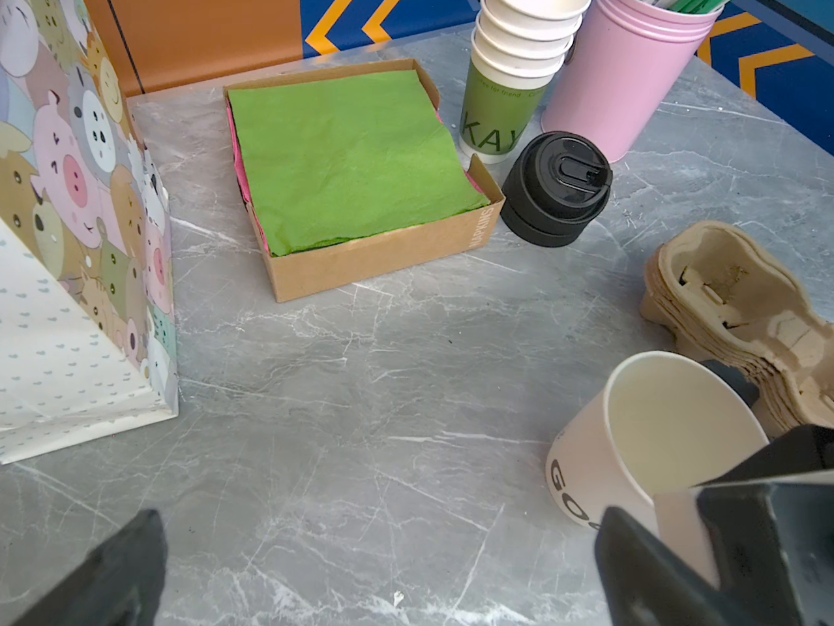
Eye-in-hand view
Input: Splitting the photo down the middle, which half would be safe to throw away if the cup is needed, left or right?
Output: left
Input: If you spun the picture half a turn, which of the cup or the round black lid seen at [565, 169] would sit lower in the frame?
Output: the round black lid
Input: Suppose the picture is mirrored left-to-right. Is the round black lid then to the right or left of the cup?
Output: right
Input: If you read the image row by row starting at the top edge, which of the cup or the round black lid comes up first?
Output: the round black lid
Input: A slot cut to match the width of the green napkin seen at [348, 147] is used for the round black lid. Is the slot too narrow or too wide for it?
Output: too wide
Input: If a background remover erased everything farther away than the nearer of the round black lid and the cup, would the round black lid survive?
Output: no
